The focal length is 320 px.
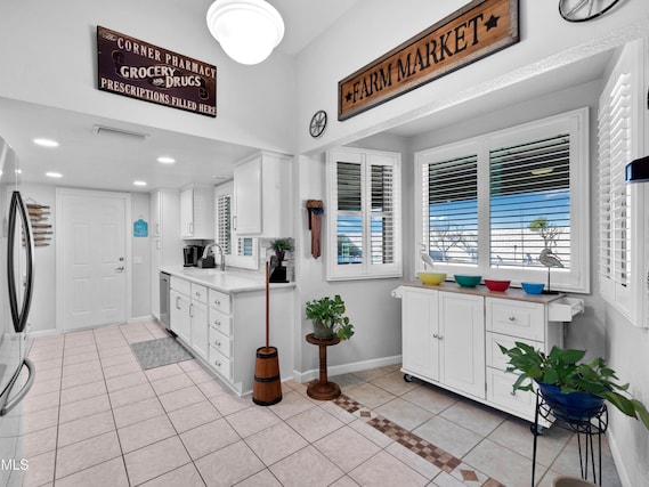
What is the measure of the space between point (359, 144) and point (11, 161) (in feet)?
8.87

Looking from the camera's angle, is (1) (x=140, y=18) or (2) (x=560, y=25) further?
(1) (x=140, y=18)

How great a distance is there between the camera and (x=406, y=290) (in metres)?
3.04

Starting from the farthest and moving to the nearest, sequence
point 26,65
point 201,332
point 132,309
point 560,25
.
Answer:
point 132,309
point 201,332
point 26,65
point 560,25

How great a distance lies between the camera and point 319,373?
285 centimetres

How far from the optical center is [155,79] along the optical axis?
2.24 meters

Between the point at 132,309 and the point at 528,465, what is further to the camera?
the point at 132,309

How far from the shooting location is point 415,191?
353 cm

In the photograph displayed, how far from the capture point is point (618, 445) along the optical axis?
193cm

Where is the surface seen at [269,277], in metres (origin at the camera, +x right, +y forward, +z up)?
(-0.53, 3.07, -0.33)

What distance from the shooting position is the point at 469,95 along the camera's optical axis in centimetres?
174

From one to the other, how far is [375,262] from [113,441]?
262 cm

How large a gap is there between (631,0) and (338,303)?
2.36 m

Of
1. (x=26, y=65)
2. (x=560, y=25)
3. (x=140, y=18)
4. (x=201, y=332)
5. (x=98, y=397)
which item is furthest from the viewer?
(x=201, y=332)

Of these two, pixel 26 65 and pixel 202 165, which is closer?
pixel 26 65

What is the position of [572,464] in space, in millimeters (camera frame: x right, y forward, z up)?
(1474, 1976, -1323)

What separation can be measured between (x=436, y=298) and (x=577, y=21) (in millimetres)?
2024

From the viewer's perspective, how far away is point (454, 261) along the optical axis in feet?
10.6

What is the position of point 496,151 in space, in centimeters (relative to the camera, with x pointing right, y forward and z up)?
(153, 293, 83)

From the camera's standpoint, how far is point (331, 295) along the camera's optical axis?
3.17m

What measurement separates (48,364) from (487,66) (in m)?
4.76

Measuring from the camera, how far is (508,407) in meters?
2.38

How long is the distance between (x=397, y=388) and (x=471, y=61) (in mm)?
2585
